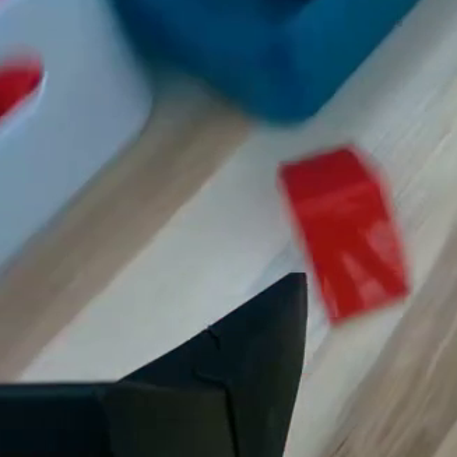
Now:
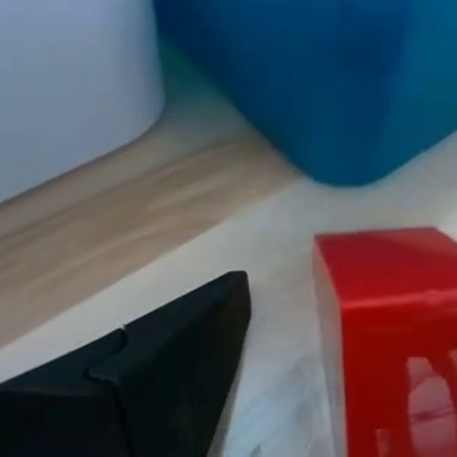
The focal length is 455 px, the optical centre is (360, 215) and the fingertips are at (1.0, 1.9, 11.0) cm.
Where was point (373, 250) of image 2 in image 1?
[313, 173]
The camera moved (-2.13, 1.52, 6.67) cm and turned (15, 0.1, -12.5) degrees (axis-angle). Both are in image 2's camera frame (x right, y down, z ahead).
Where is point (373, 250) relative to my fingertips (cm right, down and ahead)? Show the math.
Same point in image 1: (313, 173)
Lens distortion: small
Without the rotation = (313, 173) rotated by (-15, -0.1, 12.5) degrees = (309, 283)
Disparity in x = 309 − 373 = -64 px
Pixels from centre = 309 − 360 = -51 px
Depth = (focal length × move right − pixels from centre × move ahead) ÷ disparity = (455 × (-2.13) − (-51) × 6.67) ÷ (-64) = (-969.15 − (-340.17)) ÷ (-64) = -628.98 ÷ (-64) = 9.8 cm
Right of the camera = (x − centre x) × depth ÷ focal length = (373 − 360) × 9.8 ÷ 455 = 0.3 cm
Down from the camera = (y − centre y) × depth ÷ focal length = (250 − 215) × 9.8 ÷ 455 = 0.8 cm
From the fingertips = (right, down, depth) − fingertips = (0.3, 0.8, 9.8) − (1.0, 1.9, 11.0) = (-0.7, -1.1, -1.2) cm
Between the fingers? maybe
